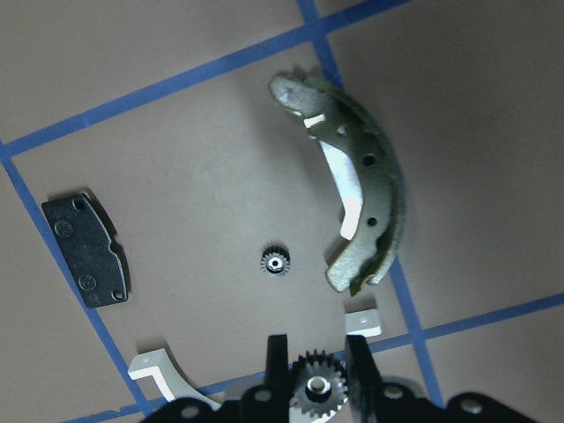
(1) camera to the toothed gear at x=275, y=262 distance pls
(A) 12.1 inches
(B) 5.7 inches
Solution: (A)
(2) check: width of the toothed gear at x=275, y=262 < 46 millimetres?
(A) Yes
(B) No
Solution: (A)
